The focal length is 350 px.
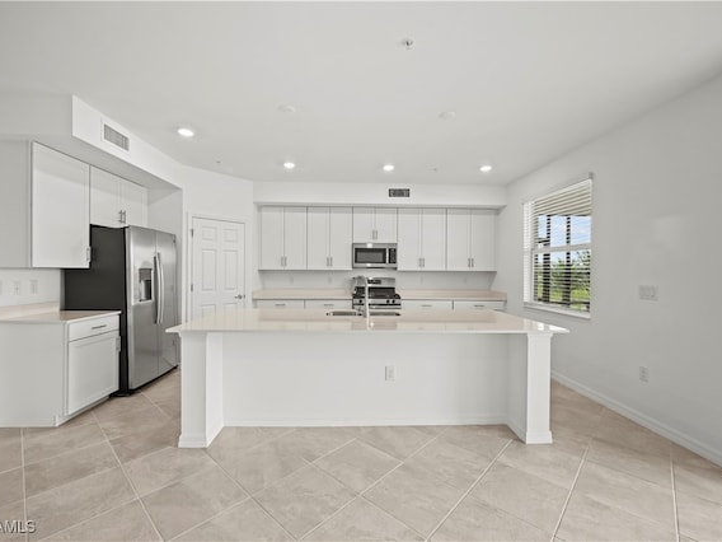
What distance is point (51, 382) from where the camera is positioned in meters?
2.72

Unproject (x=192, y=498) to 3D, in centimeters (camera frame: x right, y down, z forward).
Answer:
(-89, 120, 185)

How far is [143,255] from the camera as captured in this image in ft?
11.6

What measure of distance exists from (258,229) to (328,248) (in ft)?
3.62

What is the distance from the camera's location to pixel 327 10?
5.70 feet

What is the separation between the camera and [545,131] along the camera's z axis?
3.25 meters

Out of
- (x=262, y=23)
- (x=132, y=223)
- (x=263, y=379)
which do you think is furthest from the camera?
(x=132, y=223)

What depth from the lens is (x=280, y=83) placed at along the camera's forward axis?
94.4 inches

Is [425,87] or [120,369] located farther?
[120,369]

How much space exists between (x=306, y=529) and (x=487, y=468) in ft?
3.80

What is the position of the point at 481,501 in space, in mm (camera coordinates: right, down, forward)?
(629, 1210, 1862)

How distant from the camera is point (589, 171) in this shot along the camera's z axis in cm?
352

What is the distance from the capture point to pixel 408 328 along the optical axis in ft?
7.97

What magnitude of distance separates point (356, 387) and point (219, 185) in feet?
11.2

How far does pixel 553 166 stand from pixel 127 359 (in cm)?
498

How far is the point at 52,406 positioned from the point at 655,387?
4.69 m

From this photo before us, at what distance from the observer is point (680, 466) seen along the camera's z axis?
7.40 ft

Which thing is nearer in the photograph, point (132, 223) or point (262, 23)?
point (262, 23)

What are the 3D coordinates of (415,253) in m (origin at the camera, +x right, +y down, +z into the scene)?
(0.84, -0.27, 5.52)

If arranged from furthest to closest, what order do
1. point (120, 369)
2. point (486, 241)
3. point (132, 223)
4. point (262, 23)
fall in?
1. point (486, 241)
2. point (132, 223)
3. point (120, 369)
4. point (262, 23)

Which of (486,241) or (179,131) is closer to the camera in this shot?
(179,131)

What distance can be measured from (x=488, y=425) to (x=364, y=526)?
1.51 m

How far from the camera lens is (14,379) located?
2708mm
